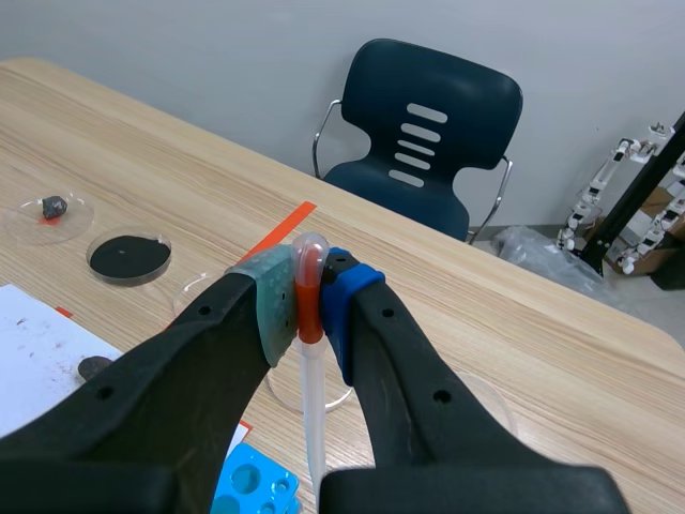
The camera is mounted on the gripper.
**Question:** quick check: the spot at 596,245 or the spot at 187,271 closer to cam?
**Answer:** The spot at 187,271 is nearer the lens.

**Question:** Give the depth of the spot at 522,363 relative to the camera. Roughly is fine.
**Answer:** About 0.47 m.

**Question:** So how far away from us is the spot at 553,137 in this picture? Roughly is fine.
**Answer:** Roughly 1.45 m from the viewpoint.

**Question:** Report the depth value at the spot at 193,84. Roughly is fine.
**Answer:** That's 1.12 m.

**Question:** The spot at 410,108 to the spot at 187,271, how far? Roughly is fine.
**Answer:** approx 0.82 m

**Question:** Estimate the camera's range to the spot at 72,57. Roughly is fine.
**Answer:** About 1.02 m from the camera.

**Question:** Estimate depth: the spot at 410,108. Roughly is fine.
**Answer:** Maybe 1.11 m.

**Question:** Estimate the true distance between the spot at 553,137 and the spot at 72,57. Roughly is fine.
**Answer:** I get 1.46 m.

